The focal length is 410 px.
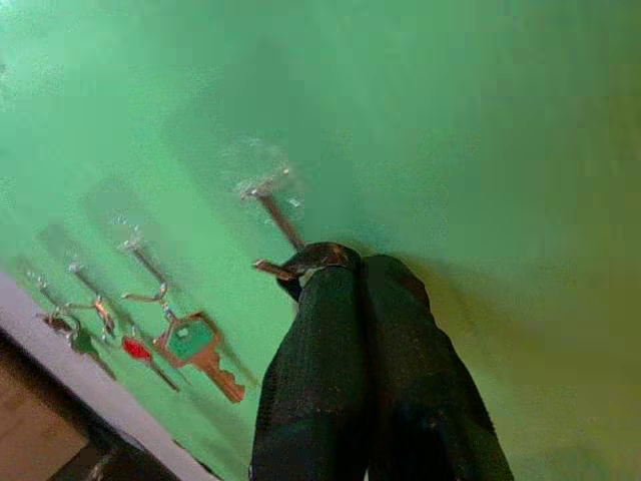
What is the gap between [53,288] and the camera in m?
0.278

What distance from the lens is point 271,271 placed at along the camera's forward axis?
107 mm

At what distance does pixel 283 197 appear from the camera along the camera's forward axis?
100 millimetres

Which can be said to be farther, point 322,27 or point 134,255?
point 134,255

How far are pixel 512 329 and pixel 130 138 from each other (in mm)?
114

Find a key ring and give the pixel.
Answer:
(310, 258)

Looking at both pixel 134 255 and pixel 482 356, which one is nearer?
pixel 482 356

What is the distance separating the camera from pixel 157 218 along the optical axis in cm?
13.9

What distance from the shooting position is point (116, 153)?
0.127m

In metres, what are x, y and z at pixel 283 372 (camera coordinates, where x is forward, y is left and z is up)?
(0.065, 0.005, -0.022)

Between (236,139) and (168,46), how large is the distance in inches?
0.97

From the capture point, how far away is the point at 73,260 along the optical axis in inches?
8.53

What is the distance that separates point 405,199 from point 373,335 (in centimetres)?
2.8

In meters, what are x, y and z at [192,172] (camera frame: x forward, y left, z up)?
(0.112, 0.035, 0.018)

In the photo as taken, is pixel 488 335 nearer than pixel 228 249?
Yes

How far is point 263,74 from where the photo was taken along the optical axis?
82 mm

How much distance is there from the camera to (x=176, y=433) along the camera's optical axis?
0.397m

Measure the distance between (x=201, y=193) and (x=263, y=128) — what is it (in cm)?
3.6
